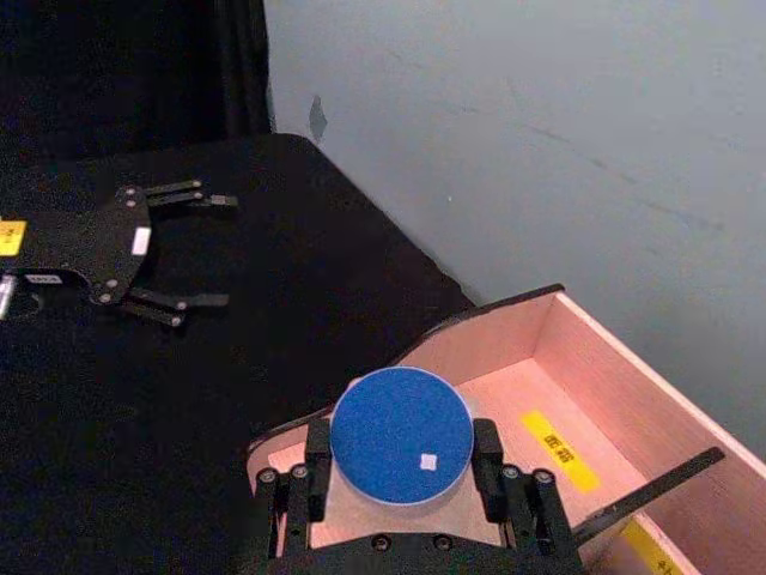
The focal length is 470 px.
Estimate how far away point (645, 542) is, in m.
0.177
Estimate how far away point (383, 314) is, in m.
0.454
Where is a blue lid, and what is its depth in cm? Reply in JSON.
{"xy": [413, 464], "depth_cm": 15.0}
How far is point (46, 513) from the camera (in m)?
0.293
